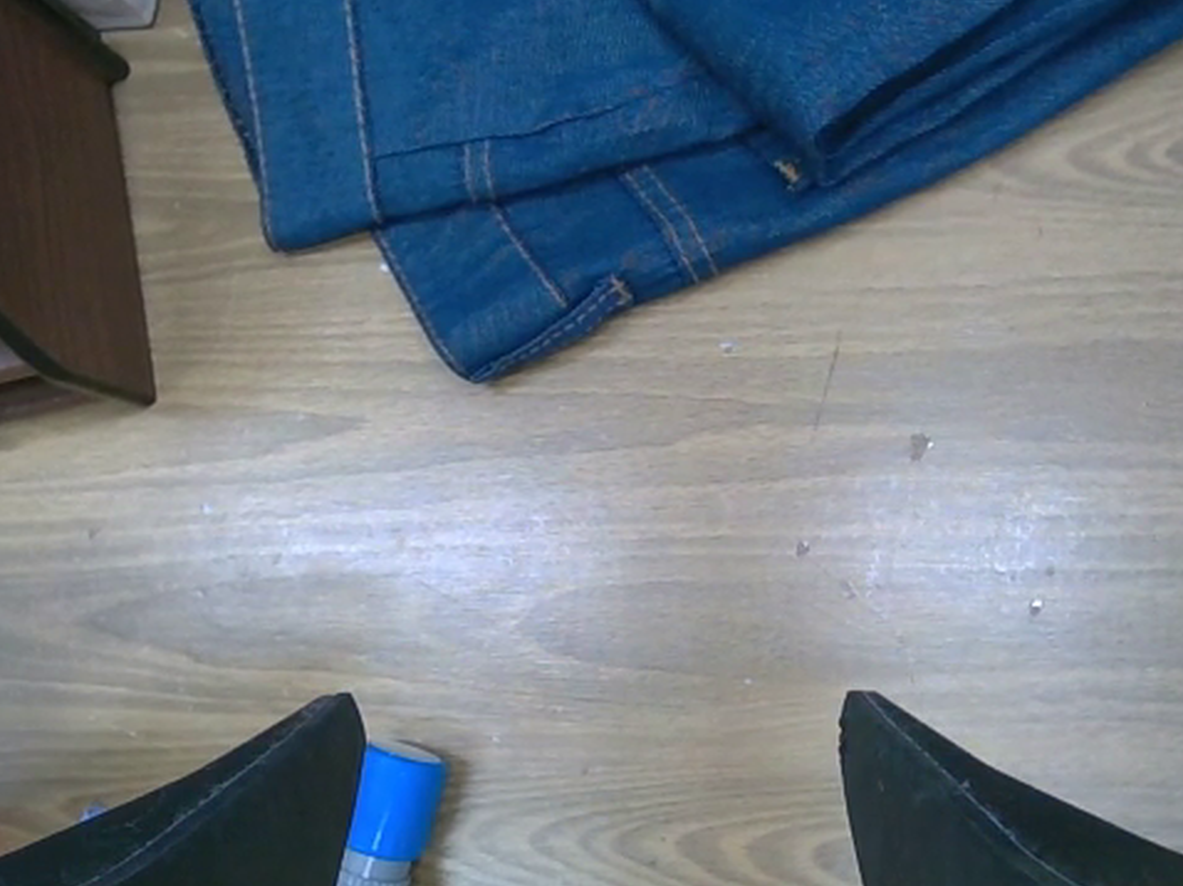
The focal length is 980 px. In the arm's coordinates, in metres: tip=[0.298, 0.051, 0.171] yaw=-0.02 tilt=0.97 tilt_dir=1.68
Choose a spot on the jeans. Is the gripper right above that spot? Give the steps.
Jeans: pixel (560, 157)
Going straight down, the gripper lands at: (706, 696)
Error right in the picture ≈ -0.041 m
Error up in the picture ≈ 0.169 m
Picture right, in the arm's axes = (cos(yaw), sin(yaw)) = (cos(-0.02), sin(-0.02)) = (1.000, -0.020)
Picture up, in the arm's axes = (-sin(yaw), cos(yaw)) = (0.020, 1.000)
Move = error right · picture right + error up · picture up = -0.041 · (1.000, -0.020) + 0.169 · (0.020, 1.000) = (-0.038, 0.170) m
Target = tip + move = (0.298, 0.051) + (-0.038, 0.170) = (0.260, 0.221) m
Distance to move = √((-0.038)² + 0.170²) = 0.174 m
Lined up (within 0.02 m)? 0.174 ≥ 0.02, so no
